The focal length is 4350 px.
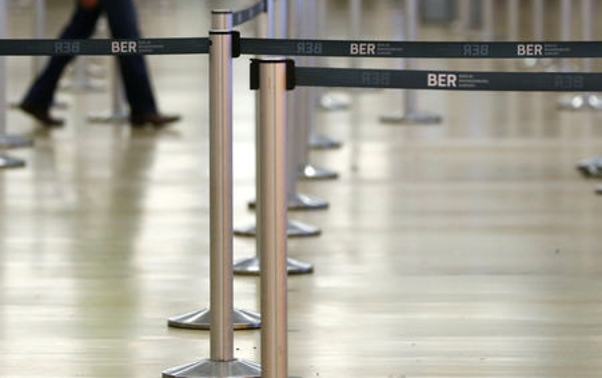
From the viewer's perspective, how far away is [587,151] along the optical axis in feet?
75.3

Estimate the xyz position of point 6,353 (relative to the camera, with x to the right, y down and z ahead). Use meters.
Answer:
(-0.89, 0.50, 13.16)

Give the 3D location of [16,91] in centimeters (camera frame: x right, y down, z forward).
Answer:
(-189, -65, 2899)

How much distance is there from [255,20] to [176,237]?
59.0ft

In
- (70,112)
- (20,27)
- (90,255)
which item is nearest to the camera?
(90,255)

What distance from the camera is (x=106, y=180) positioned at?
2078 cm

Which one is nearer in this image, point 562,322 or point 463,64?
point 562,322

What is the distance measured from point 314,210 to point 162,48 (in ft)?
20.8

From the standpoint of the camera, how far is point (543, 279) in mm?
15635

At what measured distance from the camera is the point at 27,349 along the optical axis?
1326 cm

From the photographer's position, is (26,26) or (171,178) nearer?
(171,178)

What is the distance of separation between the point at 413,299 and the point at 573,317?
79 cm

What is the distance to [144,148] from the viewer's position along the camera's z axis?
76.2 ft

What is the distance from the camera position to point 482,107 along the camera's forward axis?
2728cm

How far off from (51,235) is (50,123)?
7.50 m

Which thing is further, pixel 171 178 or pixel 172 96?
pixel 172 96

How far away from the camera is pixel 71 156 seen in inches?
891

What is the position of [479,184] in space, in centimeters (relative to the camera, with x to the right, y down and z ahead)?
(85, -2, 2055)

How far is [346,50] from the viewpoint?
12.4 meters

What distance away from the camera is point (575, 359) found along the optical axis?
510 inches

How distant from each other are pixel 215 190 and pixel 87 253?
481 centimetres

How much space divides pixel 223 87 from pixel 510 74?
3.44 feet

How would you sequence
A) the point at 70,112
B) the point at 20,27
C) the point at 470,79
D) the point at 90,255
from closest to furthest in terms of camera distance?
the point at 470,79, the point at 90,255, the point at 70,112, the point at 20,27
